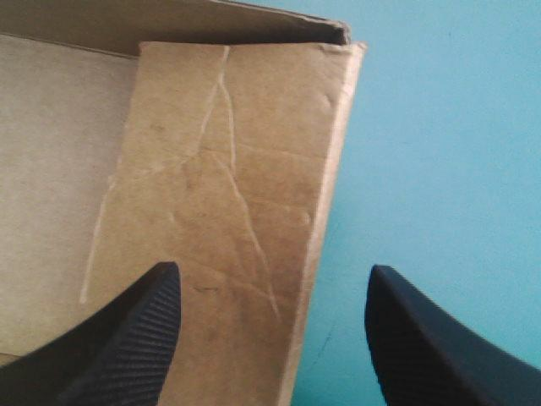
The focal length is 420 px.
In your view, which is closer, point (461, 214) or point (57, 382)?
point (57, 382)

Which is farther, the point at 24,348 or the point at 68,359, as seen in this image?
the point at 24,348

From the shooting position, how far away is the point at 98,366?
70 mm

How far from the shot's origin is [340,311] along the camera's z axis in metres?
0.24

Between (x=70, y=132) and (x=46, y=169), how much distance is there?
0.03 meters

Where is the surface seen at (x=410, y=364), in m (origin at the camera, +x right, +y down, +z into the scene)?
(0.030, 0.039, 0.091)

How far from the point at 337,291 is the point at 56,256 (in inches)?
6.31

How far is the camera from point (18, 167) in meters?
0.23

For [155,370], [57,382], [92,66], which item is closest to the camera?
[57,382]

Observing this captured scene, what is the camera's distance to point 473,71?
23.3 cm

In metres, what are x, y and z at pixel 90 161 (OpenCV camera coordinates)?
(-0.100, -0.012, 0.234)

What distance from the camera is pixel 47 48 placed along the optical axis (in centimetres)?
23.0

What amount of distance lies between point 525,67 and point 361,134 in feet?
0.32

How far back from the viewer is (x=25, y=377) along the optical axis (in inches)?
2.57

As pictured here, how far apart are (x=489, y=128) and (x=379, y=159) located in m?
0.06

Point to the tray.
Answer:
(224,186)

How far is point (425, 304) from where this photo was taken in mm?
96

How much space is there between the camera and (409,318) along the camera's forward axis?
0.09 m
